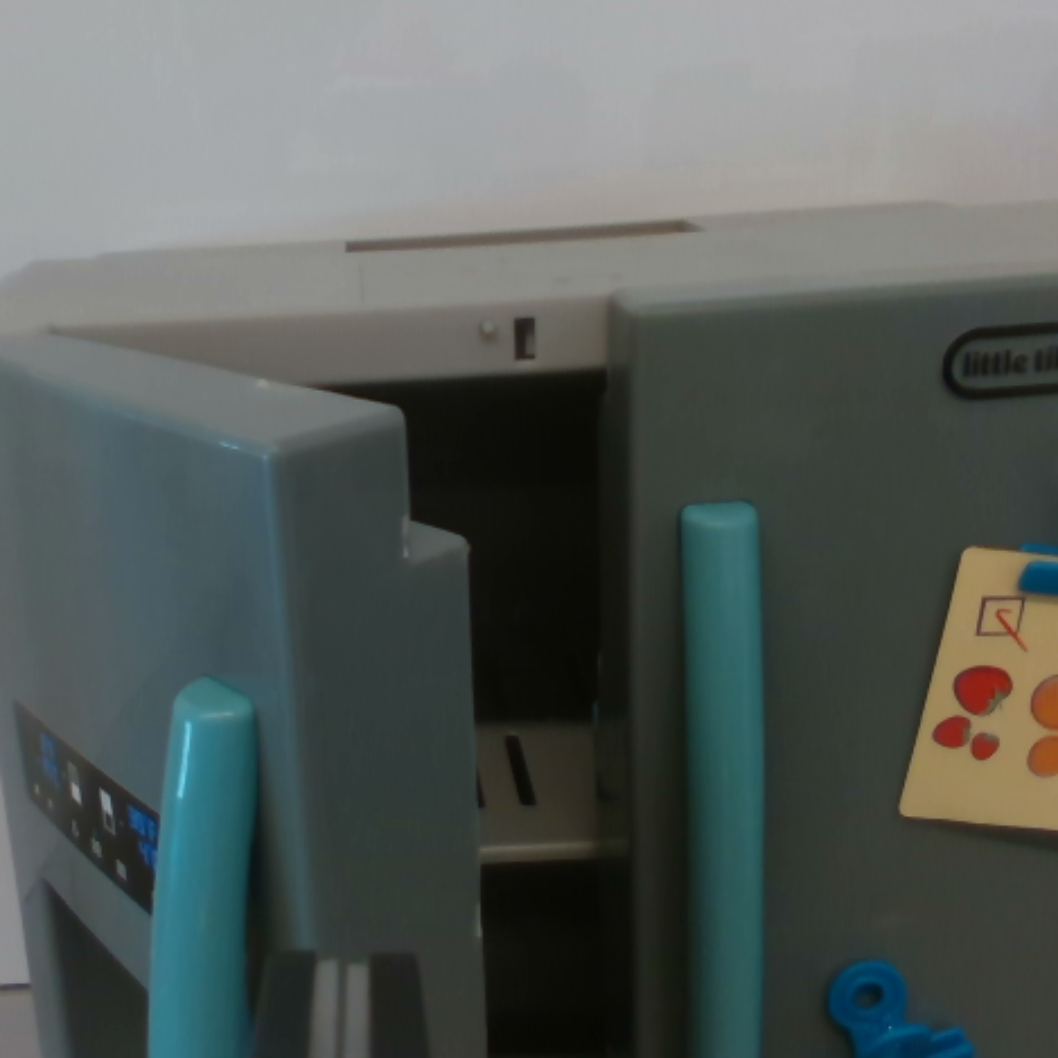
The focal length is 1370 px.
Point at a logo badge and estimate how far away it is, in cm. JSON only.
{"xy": [1002, 364], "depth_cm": 32.9}
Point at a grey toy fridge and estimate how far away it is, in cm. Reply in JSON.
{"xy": [517, 280], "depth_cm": 39.0}
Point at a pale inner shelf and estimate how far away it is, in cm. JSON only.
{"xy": [535, 795], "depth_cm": 44.1}
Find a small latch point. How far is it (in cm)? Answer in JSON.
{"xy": [524, 337], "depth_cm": 36.4}
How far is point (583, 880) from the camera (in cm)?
41.4
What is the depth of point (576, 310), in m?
0.360
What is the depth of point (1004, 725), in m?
0.350
